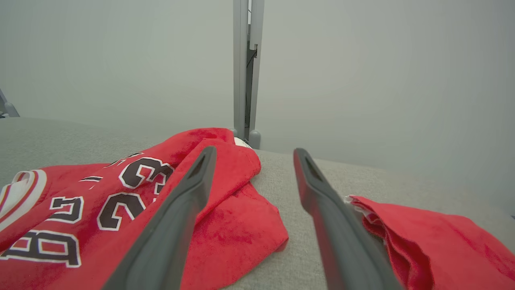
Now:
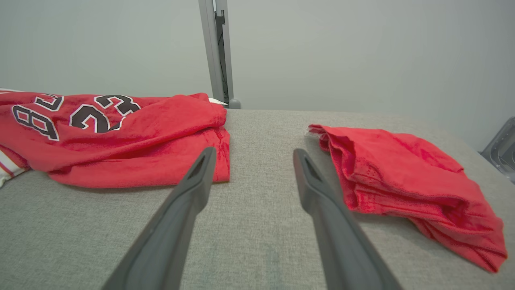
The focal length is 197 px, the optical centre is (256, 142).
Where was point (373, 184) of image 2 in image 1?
out of view
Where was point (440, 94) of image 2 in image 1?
[477, 150]
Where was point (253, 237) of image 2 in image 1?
out of view
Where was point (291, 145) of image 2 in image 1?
hidden
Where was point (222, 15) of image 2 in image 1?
[255, 49]
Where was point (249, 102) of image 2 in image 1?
[270, 134]
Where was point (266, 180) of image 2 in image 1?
[299, 268]
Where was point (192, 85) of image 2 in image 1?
[214, 112]
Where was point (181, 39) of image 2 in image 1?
[210, 66]
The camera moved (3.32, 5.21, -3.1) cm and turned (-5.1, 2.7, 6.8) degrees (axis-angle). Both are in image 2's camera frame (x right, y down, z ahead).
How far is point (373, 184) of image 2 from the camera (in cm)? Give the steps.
In image 1: out of view, so can't triangulate
Estimated depth ≈ 15.8 cm
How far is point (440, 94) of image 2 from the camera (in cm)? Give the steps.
In image 1: (477, 150)
Lens distortion: too large to triangulate
Estimated depth ≈ 59.7 cm
